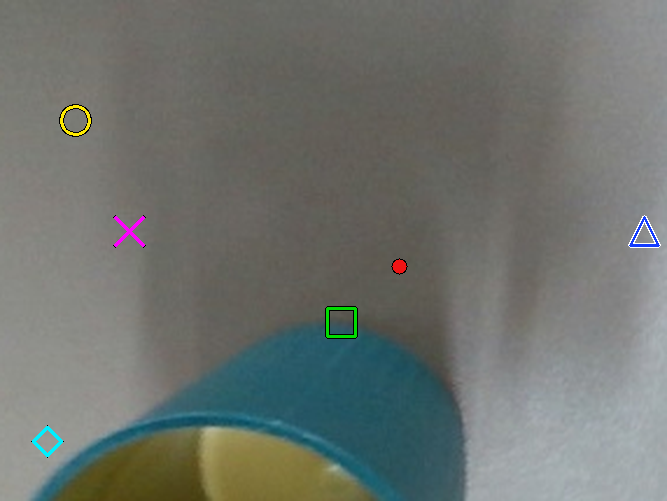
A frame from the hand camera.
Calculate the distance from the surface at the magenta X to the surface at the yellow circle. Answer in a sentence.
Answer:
Between the surface at the magenta X and the surface at the yellow circle, the distance is 3.3 centimetres.
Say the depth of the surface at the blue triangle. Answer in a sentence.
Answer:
Looking through the camera, the surface at the blue triangle is about 22.2 centimetres away.
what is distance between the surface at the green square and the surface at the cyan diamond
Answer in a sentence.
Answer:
The surface at the green square and the surface at the cyan diamond are 9.0 centimetres apart.
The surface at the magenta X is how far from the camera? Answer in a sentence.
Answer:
Measured from the camera, the surface at the magenta X is 24.7 centimetres away.
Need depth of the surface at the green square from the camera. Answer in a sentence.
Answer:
The camera sees the surface at the green square at a depth of 23.8 centimetres.
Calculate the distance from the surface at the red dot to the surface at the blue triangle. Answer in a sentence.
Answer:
The Euclidean distance from the surface at the red dot to the surface at the blue triangle measures 6.3 centimetres.
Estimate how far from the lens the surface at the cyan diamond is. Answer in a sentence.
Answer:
The surface at the cyan diamond sits 25.8 centimetres from the camera.
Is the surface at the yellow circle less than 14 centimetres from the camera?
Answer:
no
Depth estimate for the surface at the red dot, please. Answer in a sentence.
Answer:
The surface at the red dot has a depth from the camera of 23.4 centimetres.
